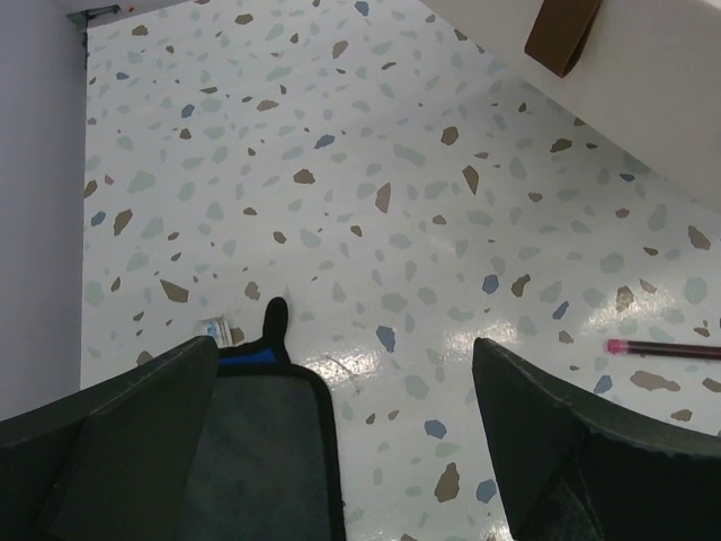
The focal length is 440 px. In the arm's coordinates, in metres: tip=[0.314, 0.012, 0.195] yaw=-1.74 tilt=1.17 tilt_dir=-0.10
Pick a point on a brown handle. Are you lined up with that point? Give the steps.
Brown handle: at (564, 21)
Spot straight below the gripper: (394, 386)
Gap right in the picture ≈ 0.085 m
Gap up in the picture ≈ 0.118 m
Picture right, in the arm's axes = (cos(yaw), sin(yaw)) = (cos(-1.74), sin(-1.74)) = (-0.168, -0.986)
Picture up, in the arm's axes = (-sin(yaw), cos(yaw)) = (0.986, -0.168)
Move = gap right × picture right + gap up × picture up = 0.085 × (-0.168, -0.986) + 0.118 × (0.986, -0.168) = (0.102, -0.104) m
New position = tip + move = (0.314, 0.012) + (0.102, -0.104) = (0.416, -0.092) m
Length of the move = √(0.102² + (-0.104)²) = 0.146 m
Lined up (within 0.02 m)? 0.146 ≥ 0.02, so no
